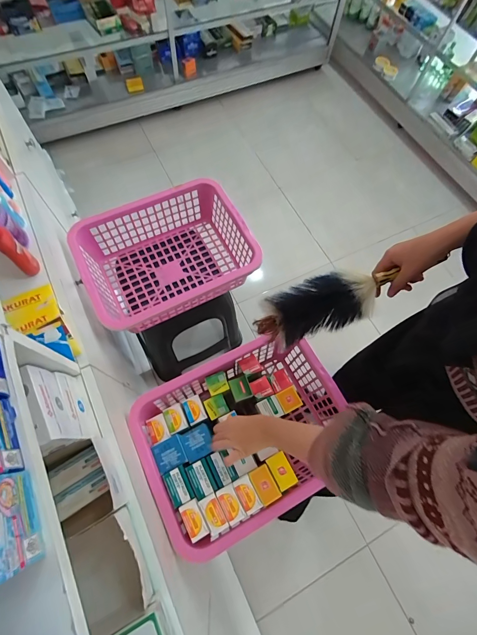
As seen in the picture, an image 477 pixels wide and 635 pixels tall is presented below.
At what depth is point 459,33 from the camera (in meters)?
1.623

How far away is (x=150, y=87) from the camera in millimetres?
1665

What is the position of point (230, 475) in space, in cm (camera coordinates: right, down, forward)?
(-1.6, 30.2, 58.9)

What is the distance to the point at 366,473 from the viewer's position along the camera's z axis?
0.975 feet

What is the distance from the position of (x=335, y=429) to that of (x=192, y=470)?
34.0 centimetres

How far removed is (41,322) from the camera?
0.556m

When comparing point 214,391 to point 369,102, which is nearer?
point 214,391

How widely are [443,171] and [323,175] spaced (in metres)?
0.604

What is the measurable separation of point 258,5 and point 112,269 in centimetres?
168.1

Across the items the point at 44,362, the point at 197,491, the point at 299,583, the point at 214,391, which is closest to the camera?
the point at 44,362

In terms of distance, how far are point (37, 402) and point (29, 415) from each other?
2.2cm

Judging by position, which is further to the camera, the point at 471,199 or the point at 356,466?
the point at 471,199

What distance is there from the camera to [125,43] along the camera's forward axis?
1395mm

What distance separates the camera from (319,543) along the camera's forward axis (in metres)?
1.088

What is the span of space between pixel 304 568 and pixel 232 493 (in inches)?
29.26

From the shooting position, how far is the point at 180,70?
157.8 centimetres

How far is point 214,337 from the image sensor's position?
1290 mm

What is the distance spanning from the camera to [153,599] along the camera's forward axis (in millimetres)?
421

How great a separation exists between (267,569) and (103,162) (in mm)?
1849

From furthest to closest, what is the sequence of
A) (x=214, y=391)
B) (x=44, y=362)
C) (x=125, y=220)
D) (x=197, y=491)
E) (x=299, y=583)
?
(x=299, y=583) → (x=125, y=220) → (x=214, y=391) → (x=197, y=491) → (x=44, y=362)

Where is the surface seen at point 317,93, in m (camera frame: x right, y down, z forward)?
(0.467, -1.322, 1.824)

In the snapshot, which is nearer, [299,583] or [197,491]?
[197,491]

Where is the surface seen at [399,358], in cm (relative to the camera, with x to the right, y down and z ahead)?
(40.4, 10.3, 77.5)
